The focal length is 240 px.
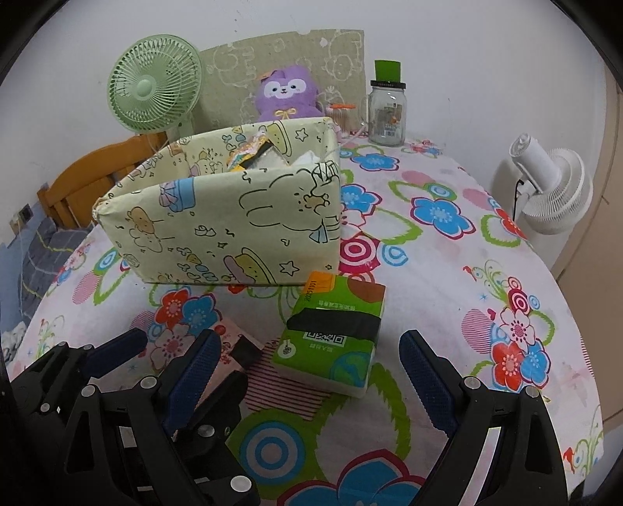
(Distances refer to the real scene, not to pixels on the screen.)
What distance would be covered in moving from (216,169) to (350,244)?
185 millimetres

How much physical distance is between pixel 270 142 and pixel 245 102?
46.6 centimetres

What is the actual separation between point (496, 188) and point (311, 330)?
826 millimetres

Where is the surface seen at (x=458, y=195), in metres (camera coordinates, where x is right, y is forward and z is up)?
(0.206, 0.277, 0.098)

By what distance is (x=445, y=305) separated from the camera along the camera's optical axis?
0.161 m

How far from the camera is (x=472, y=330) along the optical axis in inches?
5.60

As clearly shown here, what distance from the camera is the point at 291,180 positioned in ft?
0.394

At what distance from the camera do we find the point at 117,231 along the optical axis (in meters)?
0.145

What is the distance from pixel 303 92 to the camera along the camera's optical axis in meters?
0.402

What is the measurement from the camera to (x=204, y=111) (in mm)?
499

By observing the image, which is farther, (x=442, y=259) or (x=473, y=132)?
(x=473, y=132)

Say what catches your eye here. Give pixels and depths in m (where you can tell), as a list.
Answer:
- green lid [388, 71]: 0.323 m
- green tissue pack [335, 337]: 0.127 m
- yellow cartoon-print fabric box [234, 222]: 0.142 m
- purple plush toy [288, 93]: 0.397 m
- white fan [549, 187]

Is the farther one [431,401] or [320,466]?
[320,466]

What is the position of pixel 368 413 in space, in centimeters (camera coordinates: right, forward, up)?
(3.3, 11.6, -8.4)

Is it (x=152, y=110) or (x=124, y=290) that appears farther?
(x=152, y=110)

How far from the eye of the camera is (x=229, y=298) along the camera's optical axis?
0.184 metres

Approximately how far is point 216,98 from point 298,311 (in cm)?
61.8

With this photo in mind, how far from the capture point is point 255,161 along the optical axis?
0.527ft
